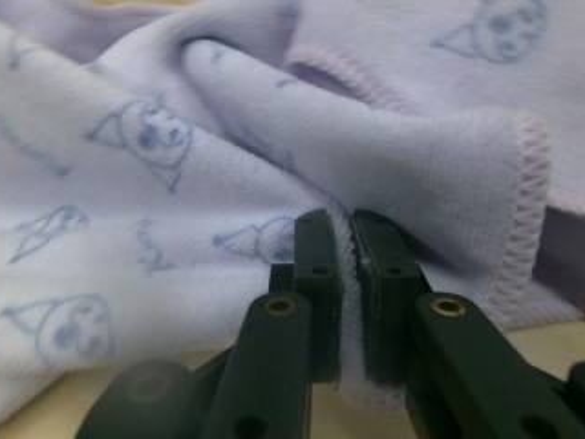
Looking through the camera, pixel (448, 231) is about 8.5 centimetres away.
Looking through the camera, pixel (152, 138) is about 11.1 centimetres away.
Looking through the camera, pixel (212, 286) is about 9.5 centimetres away.
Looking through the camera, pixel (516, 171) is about 7.4 centimetres away.
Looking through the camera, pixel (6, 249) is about 11.7 centimetres away.
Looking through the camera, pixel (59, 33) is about 19.3 centimetres away.
